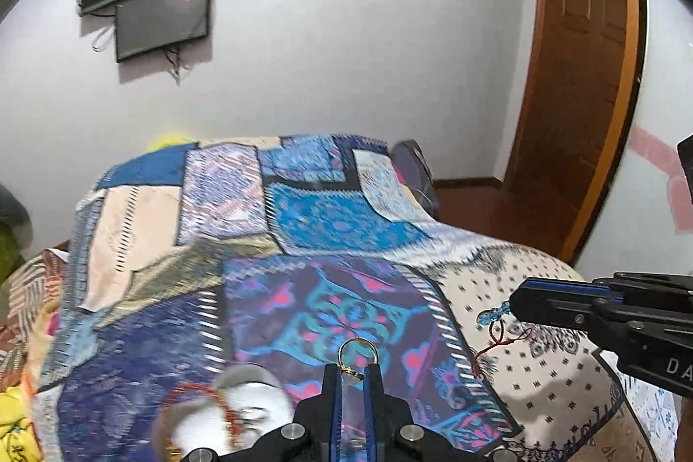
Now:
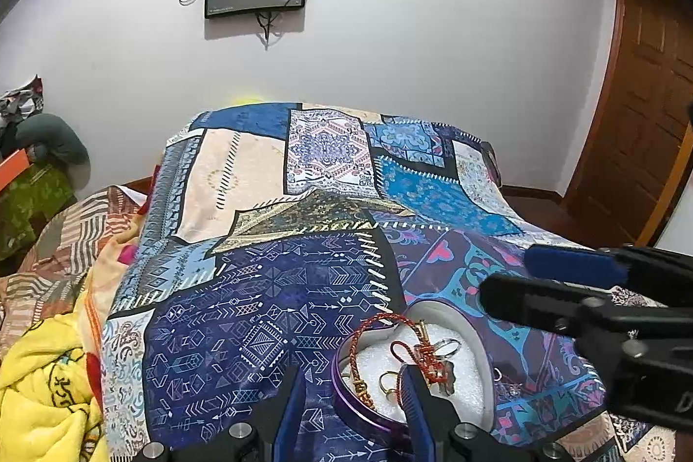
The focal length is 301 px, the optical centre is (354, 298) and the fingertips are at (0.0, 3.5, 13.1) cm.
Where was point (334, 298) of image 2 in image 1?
[173, 366]
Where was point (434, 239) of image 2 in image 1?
[277, 284]
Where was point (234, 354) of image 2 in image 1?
[102, 424]
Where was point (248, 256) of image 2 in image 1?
[116, 331]
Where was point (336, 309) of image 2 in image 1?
[174, 377]
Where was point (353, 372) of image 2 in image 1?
[167, 440]
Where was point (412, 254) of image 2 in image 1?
[250, 307]
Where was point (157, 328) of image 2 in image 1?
[63, 402]
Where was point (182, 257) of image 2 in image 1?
[79, 332]
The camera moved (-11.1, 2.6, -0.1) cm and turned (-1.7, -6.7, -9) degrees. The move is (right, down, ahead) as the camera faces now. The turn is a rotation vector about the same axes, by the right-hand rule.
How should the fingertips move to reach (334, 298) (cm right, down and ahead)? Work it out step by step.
Same point in image 1: (173, 366)
Lens distortion: too large to triangulate
Estimated depth ≈ 22.1 cm
Right of the camera = (x - centre x) · depth / focal length = (334 - 354) · 22.1 / 301 = -1.5 cm
Down from the camera = (y - centre y) · depth / focal length = (298 - 298) · 22.1 / 301 = 0.0 cm
From the fingertips = (right, down, depth) - fingertips = (-1.5, 0.0, 22.1) - (0.0, 3.5, 13.1) = (-1.5, -3.5, 9.0) cm
Between the fingers? no
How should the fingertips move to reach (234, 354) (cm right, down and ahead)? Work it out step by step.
Same point in image 1: (102, 424)
Lens distortion: too large to triangulate
Estimated depth ≈ 18.4 cm
Right of the camera ≈ -7.9 cm
Down from the camera ≈ 3.7 cm
From the fingertips = (right, down, depth) - fingertips = (-7.9, 3.7, 18.4) - (0.0, 3.5, 13.1) = (-7.9, 0.2, 5.3) cm
Between the fingers? no
